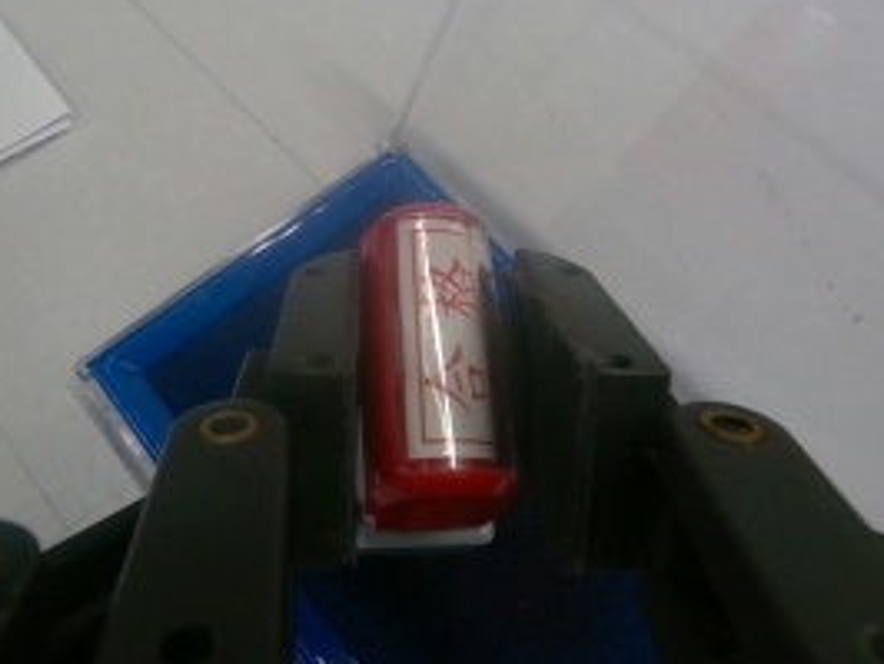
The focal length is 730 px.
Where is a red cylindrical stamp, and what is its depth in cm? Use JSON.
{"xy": [437, 473], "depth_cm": 8.5}
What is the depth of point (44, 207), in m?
0.178
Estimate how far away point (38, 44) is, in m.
0.201
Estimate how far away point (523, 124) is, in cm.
18.9
